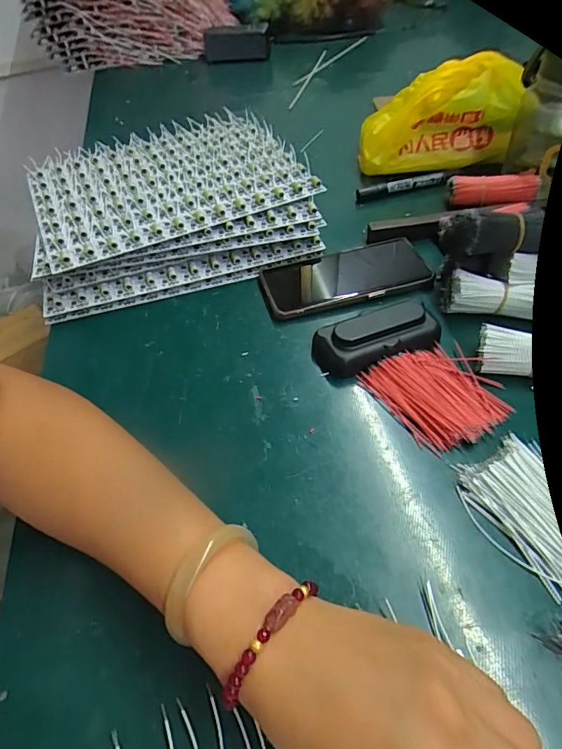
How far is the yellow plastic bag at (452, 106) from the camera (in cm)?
55.7
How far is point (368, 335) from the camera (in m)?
0.371
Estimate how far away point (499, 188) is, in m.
0.494
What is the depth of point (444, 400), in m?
0.351
